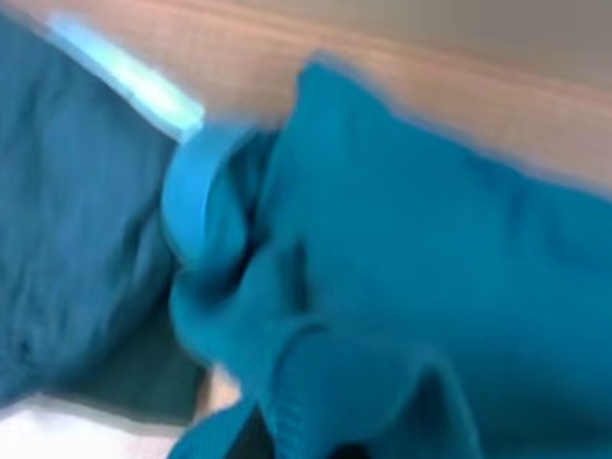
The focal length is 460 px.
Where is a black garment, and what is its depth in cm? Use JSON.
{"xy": [10, 261], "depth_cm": 30.5}
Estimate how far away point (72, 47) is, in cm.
36.3
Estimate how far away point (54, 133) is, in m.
0.328
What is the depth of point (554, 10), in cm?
40.0
